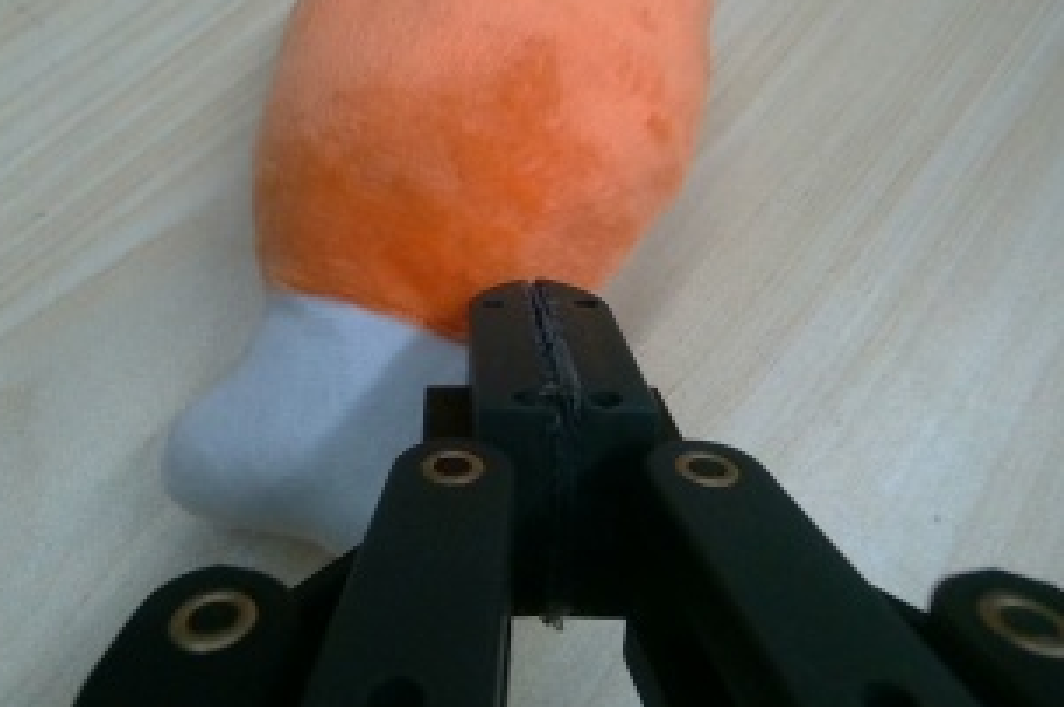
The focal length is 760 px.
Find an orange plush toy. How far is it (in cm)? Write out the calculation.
Location: (488, 96)
Edges: (261, 146), (628, 251)
Span in the image = √((628 − 261)² + (251 − 146)²) = 382 px
Actual span ≈ 6.0 cm
Depth = focal length × actual span ÷ span in the image = 760 × 6.0 ÷ 382 = 11.9 cm
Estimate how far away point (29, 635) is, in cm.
12.3
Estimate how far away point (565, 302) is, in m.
0.103
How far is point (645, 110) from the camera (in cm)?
12.0
